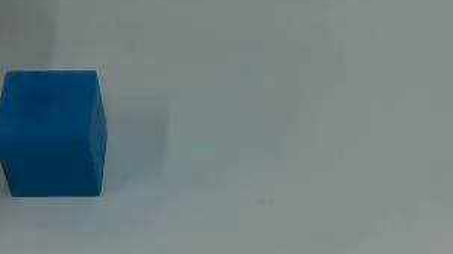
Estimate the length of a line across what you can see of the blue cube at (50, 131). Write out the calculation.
Actual size ≈ 6.7 cm
Edge pixels: (50, 72), (50, 196)
Apparent size = 196 − 72 = 124 px
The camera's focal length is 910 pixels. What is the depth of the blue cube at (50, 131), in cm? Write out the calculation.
Distance from the camera = focal length × actual size ÷ apparent size = 910 × 6.7 ÷ 124 = 49.2 cm
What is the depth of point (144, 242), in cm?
48.0
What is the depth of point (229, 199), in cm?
49.8
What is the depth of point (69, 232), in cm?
48.5
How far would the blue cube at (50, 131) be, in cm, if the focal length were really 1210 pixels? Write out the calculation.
Distance from the camera = focal length × actual size ÷ apparent size = 1210 × 6.7 ÷ 124 = 65.4 cm
